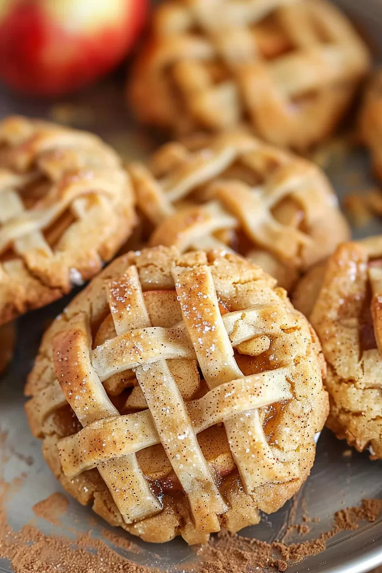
Question: Tell me how far it is between the spot at (11, 133) and the lattice crust cookie near (179, 394).
1) 19.4 cm
2) 12.0 cm
Answer: 2)

Question: hey which is further back, the spot at (11, 133) or the spot at (175, 259)
1) the spot at (175, 259)
2) the spot at (11, 133)
Answer: 2)

Question: What distance separates the lattice crust cookie near (179, 394) from the camera?
1) 31.3 cm
2) 21.7 cm
3) 15.1 cm
4) 45.0 cm
Answer: 2)

Question: From the camera's point of view, is the spot at (380, 483) more than 41 cm away?
1) Yes
2) No
Answer: 2)

Question: Does the gap between the lens and the spot at (221, 372) exceed 10 cm?
1) Yes
2) No
Answer: 1)

Question: Roughly how far is the spot at (221, 372) from the spot at (175, 259) in the actual scene?
1) 3.9 cm
2) 1.3 cm
3) 2.2 cm
Answer: 1)

